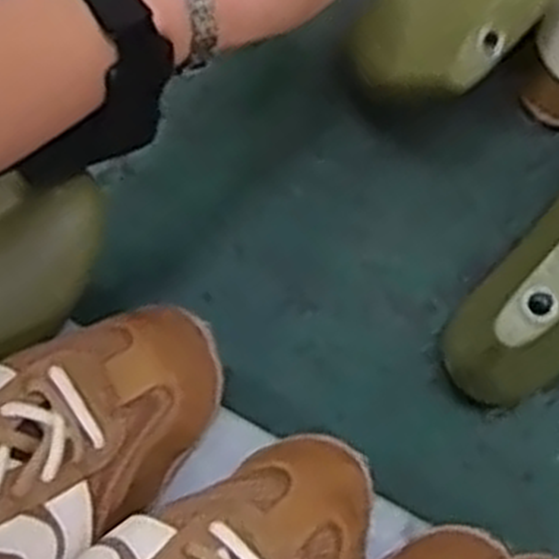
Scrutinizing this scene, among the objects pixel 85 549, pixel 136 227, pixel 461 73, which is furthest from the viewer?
pixel 136 227

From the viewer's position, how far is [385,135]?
0.609 meters

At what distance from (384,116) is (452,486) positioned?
0.209 m

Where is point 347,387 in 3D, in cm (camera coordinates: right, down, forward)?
(3.5, 5.6, 56.1)

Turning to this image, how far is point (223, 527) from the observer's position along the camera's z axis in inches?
17.63

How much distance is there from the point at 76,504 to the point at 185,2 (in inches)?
8.51

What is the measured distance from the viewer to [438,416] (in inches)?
22.01

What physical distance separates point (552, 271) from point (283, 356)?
0.148 m

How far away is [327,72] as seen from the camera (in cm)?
61.4

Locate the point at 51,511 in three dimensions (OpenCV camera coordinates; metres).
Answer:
(-0.097, 0.099, 0.450)

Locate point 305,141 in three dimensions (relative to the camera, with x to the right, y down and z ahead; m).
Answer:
(0.014, -0.078, 0.607)

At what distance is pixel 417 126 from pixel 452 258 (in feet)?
0.257

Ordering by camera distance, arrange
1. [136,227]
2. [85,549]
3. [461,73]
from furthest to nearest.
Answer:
[136,227] → [461,73] → [85,549]

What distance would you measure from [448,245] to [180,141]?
6.27 inches

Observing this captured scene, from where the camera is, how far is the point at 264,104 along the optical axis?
2.000 ft

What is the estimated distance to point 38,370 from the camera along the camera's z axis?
45.4 cm

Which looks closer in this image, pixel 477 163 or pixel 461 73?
pixel 461 73

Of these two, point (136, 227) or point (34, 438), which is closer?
point (34, 438)

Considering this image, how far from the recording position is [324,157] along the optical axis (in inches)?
23.84

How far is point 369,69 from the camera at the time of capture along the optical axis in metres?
0.558

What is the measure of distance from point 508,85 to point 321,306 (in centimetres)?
16.6

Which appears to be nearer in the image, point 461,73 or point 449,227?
point 461,73

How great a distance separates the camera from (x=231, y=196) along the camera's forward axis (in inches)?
23.49
